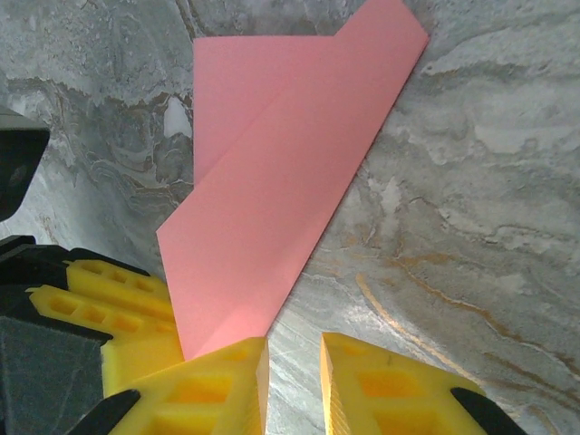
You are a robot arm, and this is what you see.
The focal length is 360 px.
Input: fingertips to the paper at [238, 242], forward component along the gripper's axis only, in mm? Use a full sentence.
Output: To be level with the paper at [238, 242], the gripper must still advance 47 mm.
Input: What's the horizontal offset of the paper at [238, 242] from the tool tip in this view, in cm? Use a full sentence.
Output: Lining my fingers up with the paper at [238, 242] takes a sideways move of 2.1 cm to the left.
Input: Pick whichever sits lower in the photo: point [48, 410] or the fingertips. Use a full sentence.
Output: In the photo, point [48, 410] appears lower than the fingertips.
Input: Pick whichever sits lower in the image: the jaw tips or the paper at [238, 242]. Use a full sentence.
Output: The jaw tips are lower in the image.
